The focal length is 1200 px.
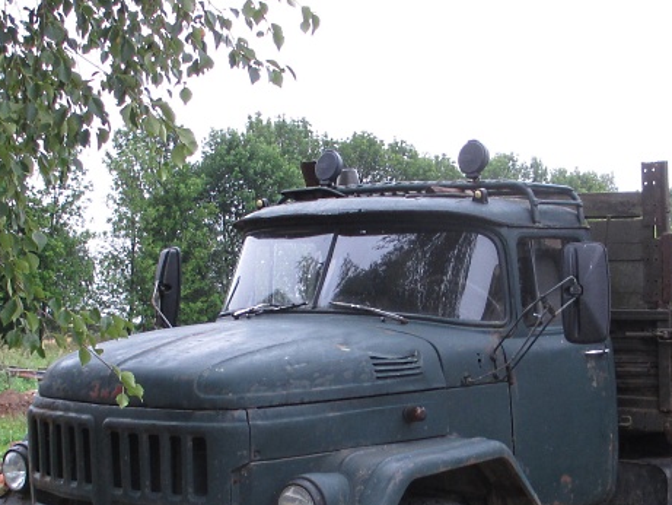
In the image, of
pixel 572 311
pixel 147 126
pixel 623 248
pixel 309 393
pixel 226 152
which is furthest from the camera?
pixel 226 152

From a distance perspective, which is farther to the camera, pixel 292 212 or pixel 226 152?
pixel 226 152

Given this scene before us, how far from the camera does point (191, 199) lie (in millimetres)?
34129

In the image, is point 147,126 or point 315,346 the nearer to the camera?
point 147,126

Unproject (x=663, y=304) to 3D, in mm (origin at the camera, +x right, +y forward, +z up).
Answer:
(1809, 6513, -284)

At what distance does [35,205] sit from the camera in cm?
429

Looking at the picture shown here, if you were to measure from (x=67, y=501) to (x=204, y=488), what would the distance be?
85cm

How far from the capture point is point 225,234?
32567mm

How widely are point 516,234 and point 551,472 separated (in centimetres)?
120

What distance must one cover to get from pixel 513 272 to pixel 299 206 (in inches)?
47.0

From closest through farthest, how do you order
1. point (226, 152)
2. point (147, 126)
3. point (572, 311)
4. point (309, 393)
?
point (147, 126)
point (309, 393)
point (572, 311)
point (226, 152)

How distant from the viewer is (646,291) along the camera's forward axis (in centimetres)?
687

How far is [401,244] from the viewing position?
19.5 feet

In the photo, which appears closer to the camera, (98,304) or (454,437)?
(98,304)

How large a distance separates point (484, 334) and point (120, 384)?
1.79m

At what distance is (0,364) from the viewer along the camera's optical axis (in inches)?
1043

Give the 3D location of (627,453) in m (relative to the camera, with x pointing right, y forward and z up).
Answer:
(1.70, 6.83, -1.17)

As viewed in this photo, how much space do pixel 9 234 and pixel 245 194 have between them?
3357 cm

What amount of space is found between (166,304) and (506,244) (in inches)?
79.6

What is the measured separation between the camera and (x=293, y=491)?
4517mm

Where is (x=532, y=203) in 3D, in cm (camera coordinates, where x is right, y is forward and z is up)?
(102, 619, 25)

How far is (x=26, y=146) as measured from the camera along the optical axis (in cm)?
386

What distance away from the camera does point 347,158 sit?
43.4m
